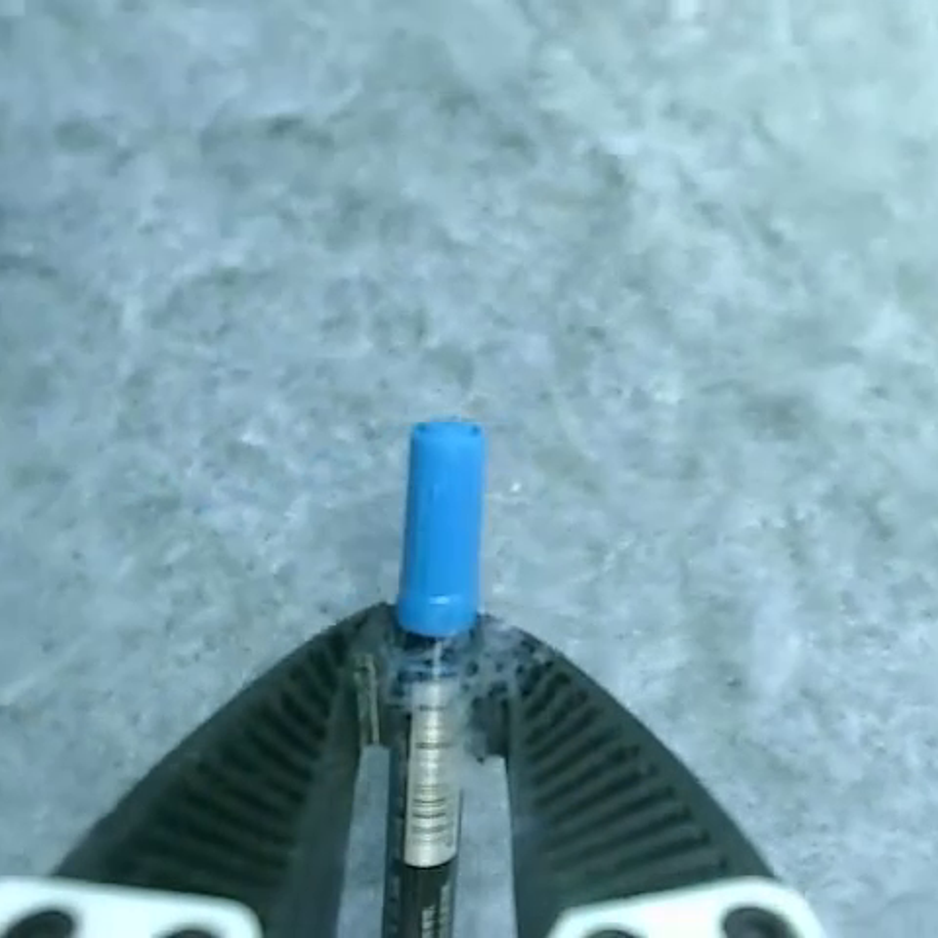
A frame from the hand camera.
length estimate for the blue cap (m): 0.028
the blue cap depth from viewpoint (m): 0.113
